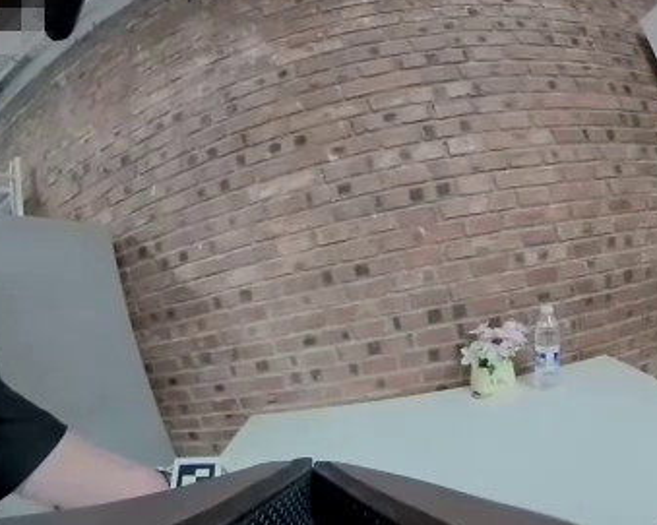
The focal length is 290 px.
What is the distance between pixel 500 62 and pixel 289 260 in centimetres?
90.4

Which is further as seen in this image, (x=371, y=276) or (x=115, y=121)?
(x=115, y=121)

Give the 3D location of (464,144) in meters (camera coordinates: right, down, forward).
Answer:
(0.386, -0.347, 0.798)

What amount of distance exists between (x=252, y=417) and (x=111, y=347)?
1.658ft

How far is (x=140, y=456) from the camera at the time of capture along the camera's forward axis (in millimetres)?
694

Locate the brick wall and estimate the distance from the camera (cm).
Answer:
(429, 167), 81.0 cm

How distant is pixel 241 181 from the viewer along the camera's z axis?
0.871 metres

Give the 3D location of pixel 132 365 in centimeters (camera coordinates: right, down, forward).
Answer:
(-64.6, 32.0, 81.2)

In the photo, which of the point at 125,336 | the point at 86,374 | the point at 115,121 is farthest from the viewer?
the point at 115,121

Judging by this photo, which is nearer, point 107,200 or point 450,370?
point 450,370

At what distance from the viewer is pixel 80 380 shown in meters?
0.590

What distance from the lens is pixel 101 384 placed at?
0.659 meters

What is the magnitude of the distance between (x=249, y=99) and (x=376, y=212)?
1.743ft

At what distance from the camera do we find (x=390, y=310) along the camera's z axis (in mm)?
824

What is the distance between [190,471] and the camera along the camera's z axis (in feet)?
0.944

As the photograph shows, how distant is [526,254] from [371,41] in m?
0.789

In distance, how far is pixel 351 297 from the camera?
2.745 ft

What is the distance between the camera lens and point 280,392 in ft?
2.823
